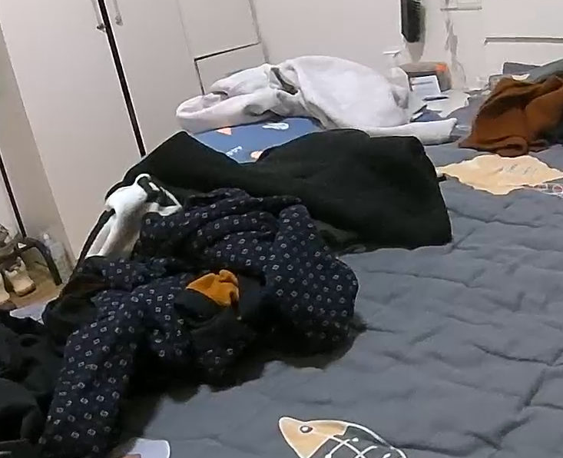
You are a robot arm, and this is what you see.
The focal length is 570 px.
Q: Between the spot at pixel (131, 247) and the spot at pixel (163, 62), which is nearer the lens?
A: Going with the spot at pixel (131, 247).
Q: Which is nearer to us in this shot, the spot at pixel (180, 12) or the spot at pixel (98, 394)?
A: That's the spot at pixel (98, 394).
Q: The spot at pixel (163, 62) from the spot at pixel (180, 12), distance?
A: It's about 0.26 meters.
